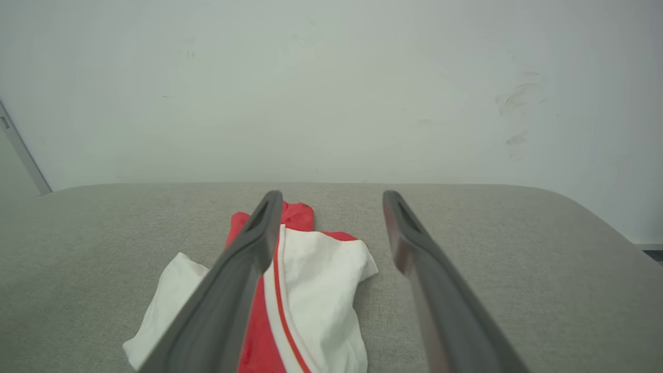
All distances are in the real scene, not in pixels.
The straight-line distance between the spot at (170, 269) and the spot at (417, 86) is 556 mm.
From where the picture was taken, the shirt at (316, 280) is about 211 mm away.
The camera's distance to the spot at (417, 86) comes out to 554 mm.
